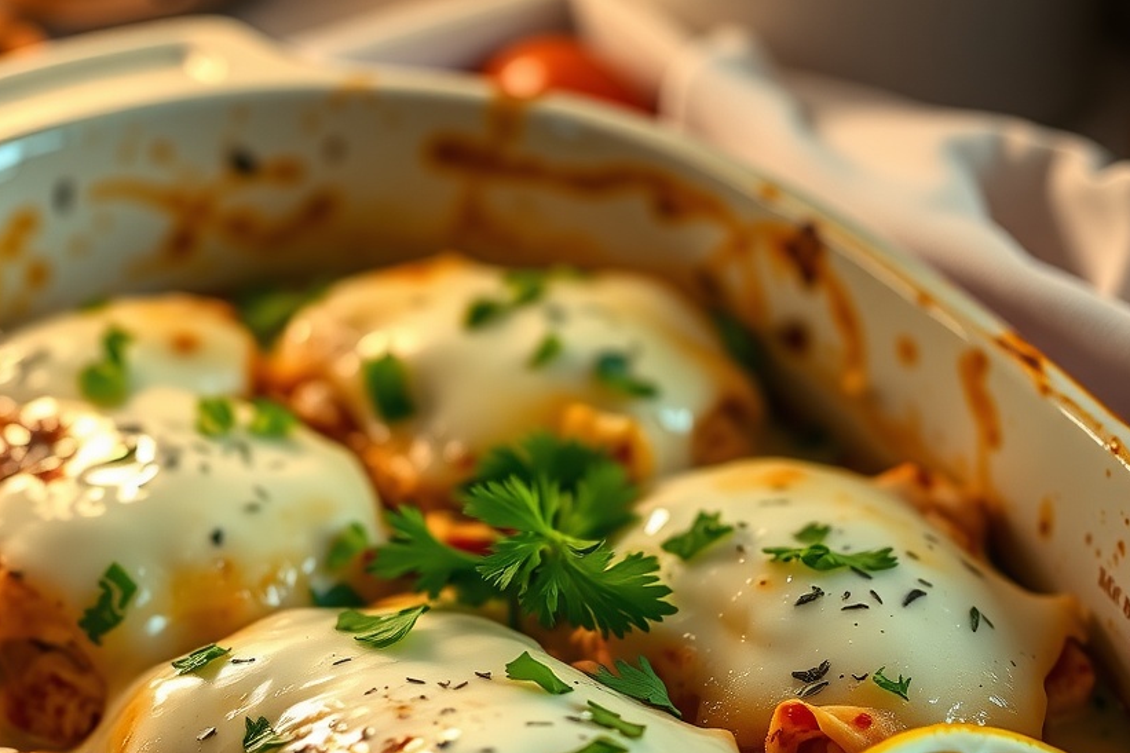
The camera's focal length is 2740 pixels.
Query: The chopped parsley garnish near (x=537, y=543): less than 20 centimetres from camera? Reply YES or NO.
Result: NO
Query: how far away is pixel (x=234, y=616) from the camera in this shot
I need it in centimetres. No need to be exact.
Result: 48
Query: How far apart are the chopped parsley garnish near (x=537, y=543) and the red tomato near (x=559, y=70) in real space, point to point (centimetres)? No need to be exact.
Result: 18
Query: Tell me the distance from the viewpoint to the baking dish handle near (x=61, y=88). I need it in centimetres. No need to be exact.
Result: 56
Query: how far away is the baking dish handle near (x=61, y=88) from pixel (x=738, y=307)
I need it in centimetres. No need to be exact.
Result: 15
